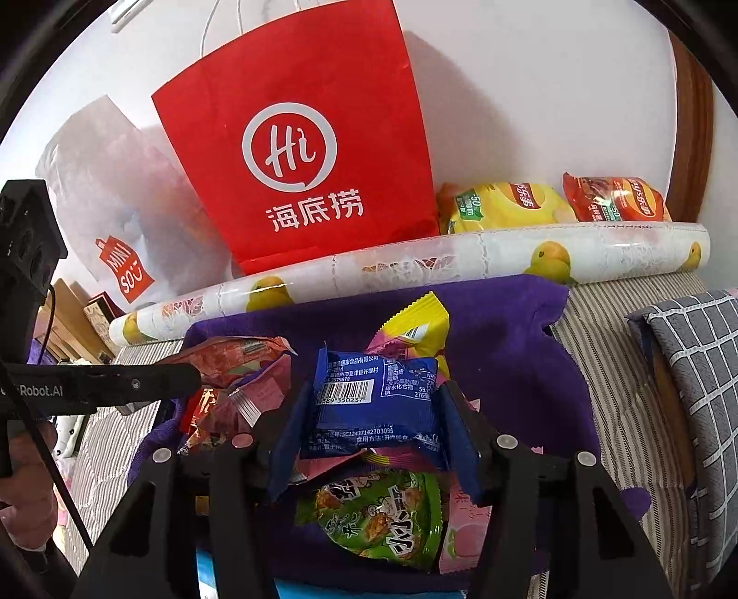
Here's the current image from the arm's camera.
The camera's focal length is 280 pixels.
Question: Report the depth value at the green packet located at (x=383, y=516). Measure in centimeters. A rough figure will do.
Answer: 11 cm

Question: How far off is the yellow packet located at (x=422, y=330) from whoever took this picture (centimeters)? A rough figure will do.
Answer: 14 cm

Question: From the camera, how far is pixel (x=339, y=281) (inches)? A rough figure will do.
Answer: 9 in

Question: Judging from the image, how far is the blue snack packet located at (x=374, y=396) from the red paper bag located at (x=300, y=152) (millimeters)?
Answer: 199 mm

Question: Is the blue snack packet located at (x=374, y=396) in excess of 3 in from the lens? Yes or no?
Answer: yes

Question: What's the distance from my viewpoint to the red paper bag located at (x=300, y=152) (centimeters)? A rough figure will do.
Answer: 20 cm

